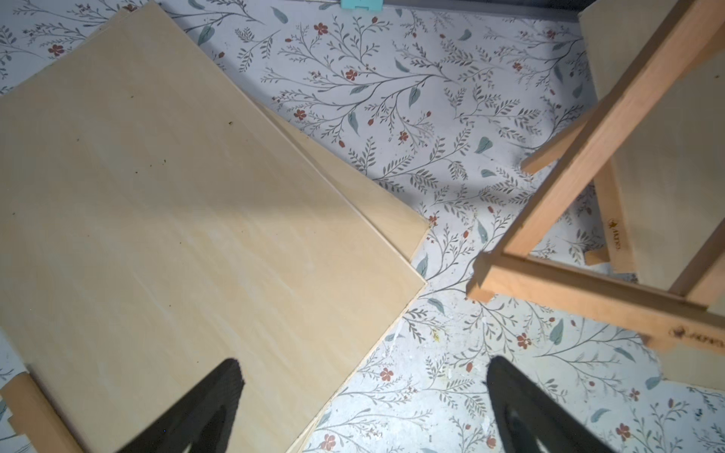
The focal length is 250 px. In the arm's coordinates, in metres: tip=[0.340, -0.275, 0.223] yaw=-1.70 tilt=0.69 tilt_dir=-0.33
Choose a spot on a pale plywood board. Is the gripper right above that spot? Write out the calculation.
Pale plywood board: pixel (283, 285)
Where the gripper would land: (336, 317)
Offset right in the image ≈ -0.051 m
Offset up in the image ≈ 0.029 m
Image right, in the arm's axes = (cos(yaw), sin(yaw)) = (cos(-1.70), sin(-1.70)) = (-0.129, -0.992)
Image up, in the arm's axes = (-sin(yaw), cos(yaw)) = (0.992, -0.129)
Move = offset right · image right + offset up · image up = -0.051 · (-0.129, -0.992) + 0.029 · (0.992, -0.129) = (0.035, 0.047) m
Target = tip + move = (0.340, -0.275) + (0.035, 0.047) = (0.375, -0.228) m
Distance to move = √(0.035² + 0.047²) = 0.059 m
Lined up (within 0.02 m)? 0.059 ≥ 0.02, so no
